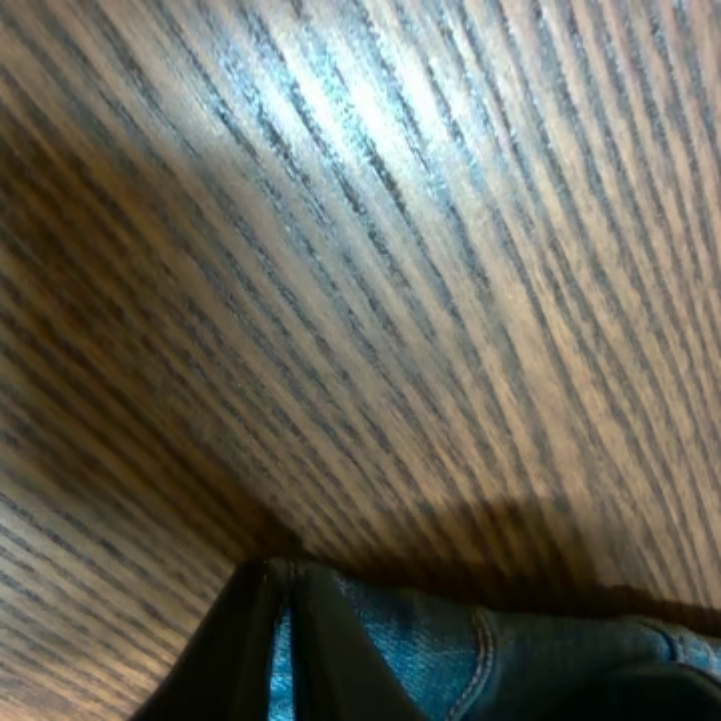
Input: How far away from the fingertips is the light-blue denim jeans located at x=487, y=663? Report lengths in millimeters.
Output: 42 millimeters
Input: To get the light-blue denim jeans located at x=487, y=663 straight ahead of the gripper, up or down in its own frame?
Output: down
